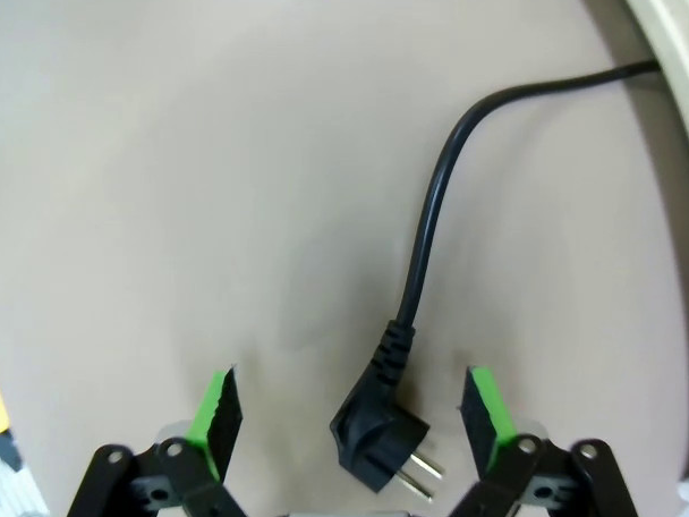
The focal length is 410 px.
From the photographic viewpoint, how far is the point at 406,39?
0.567 feet

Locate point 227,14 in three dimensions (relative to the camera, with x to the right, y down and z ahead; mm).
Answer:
(-59, -125, 178)

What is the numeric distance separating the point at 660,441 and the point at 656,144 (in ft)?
0.530

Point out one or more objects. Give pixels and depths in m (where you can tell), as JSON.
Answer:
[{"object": "plug", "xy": [374, 441], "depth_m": 0.144}, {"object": "cable", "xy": [431, 211]}]

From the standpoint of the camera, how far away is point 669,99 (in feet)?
0.537

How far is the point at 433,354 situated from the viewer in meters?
0.170

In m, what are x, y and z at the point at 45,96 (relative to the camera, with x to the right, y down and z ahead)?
(-0.176, -0.096, 0.183)

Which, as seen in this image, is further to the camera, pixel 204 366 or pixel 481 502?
pixel 204 366

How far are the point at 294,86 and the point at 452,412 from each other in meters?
0.163

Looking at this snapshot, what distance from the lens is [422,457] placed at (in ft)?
0.555

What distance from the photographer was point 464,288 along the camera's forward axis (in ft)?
0.558

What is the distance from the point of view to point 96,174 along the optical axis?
0.180 meters

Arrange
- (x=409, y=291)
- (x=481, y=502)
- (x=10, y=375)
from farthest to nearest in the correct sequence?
1. (x=10, y=375)
2. (x=409, y=291)
3. (x=481, y=502)

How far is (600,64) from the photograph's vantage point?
0.547 feet

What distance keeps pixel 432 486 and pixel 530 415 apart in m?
0.057

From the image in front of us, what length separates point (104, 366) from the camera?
17.8 centimetres

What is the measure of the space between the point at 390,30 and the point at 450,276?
11.8 cm
